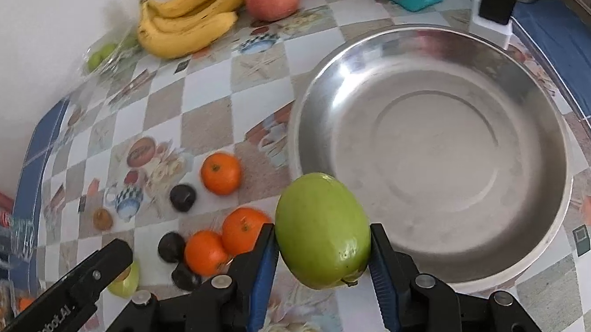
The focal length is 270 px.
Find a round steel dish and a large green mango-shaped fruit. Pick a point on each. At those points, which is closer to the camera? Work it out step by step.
Round steel dish: pixel (431, 150), depth ≈ 20.9 cm
Large green mango-shaped fruit: pixel (323, 229), depth ≈ 9.4 cm
Compare the depths: 9.4 < 20.9
Answer: large green mango-shaped fruit
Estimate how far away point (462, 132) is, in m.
0.209
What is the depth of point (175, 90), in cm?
30.1
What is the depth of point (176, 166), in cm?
25.3
